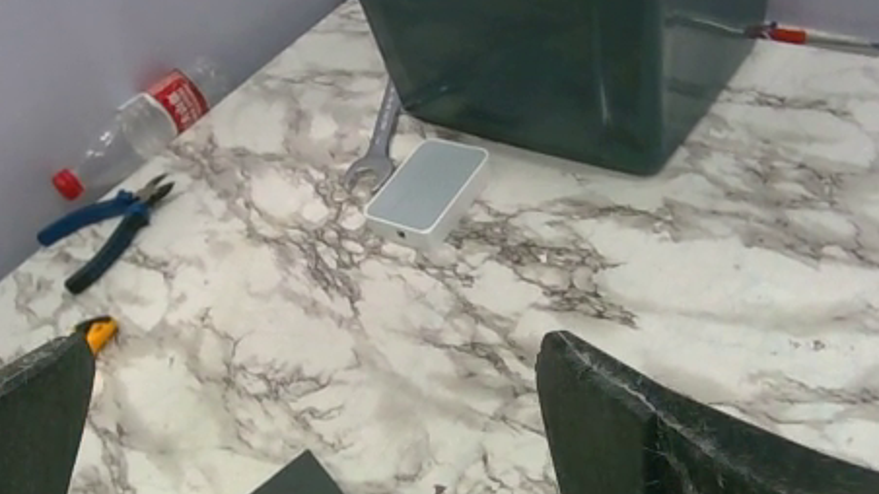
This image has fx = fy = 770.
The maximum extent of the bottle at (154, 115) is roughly 22.9 cm.
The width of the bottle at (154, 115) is 6.4 cm.
